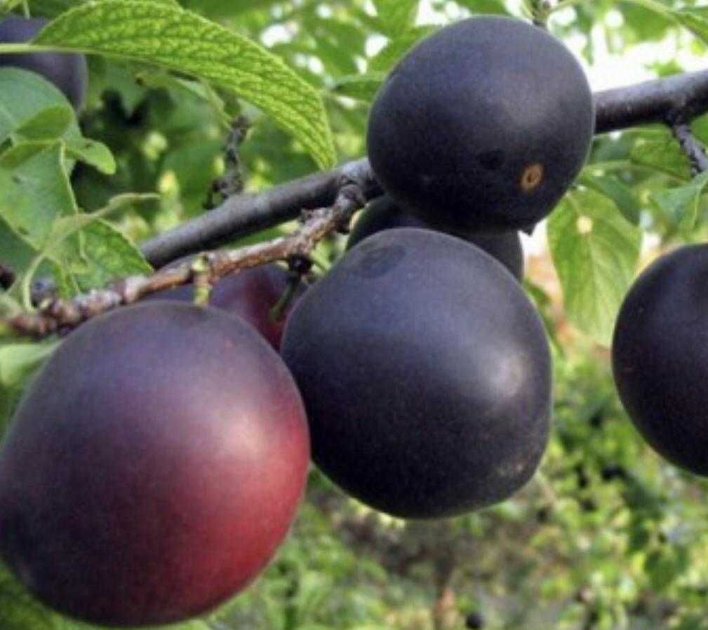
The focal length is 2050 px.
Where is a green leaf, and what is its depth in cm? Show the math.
Position in the image: (593, 259)
Endpoints: (586, 189), (602, 343)
Size in pixels = sqrt((602 - 586)^2 + (343 - 189)^2) = 155 px
True size: about 3.8 cm
Depth = focal length * true size / size in pixels = 2050 * 3.8 / 155 = 50.3 cm
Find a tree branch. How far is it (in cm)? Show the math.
Position in the image: (189, 271)
Endpoints: (0, 334), (365, 201)
Size in pixels = sqrt((365 - 0)^2 + (334 - 201)^2) = 388 px
True size: about 5.9 cm
Depth = focal length * true size / size in pixels = 2050 * 5.9 / 388 = 31.2 cm
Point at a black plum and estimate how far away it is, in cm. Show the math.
Position in the image: (422, 374)
Endpoints: (370, 236), (471, 508)
Size in pixels = sqrt((471 - 370)^2 + (508 - 236)^2) = 290 px
True size: about 4.6 cm
Depth = focal length * true size / size in pixels = 2050 * 4.6 / 290 = 32.5 cm
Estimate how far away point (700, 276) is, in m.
0.382
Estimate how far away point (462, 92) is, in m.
0.355
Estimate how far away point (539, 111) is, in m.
0.356
